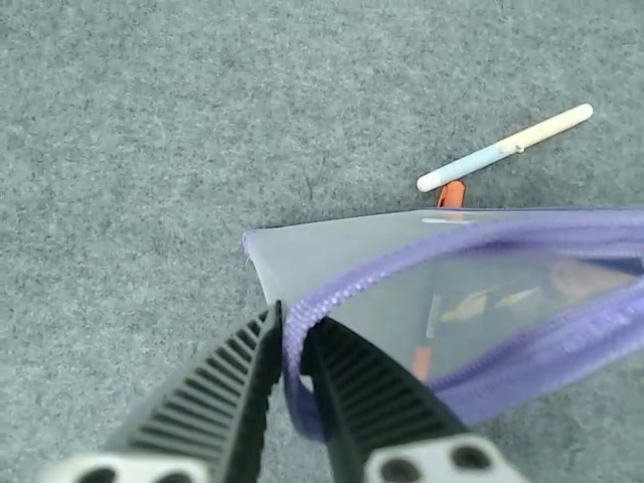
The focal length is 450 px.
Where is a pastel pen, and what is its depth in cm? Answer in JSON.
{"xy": [503, 151], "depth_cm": 31.8}
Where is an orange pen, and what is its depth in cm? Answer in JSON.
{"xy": [453, 194], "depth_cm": 31.1}
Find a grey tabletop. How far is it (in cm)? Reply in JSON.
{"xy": [151, 122], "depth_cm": 32.5}
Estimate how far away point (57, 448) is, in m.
0.280
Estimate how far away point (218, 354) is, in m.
0.108
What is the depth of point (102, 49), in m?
0.336
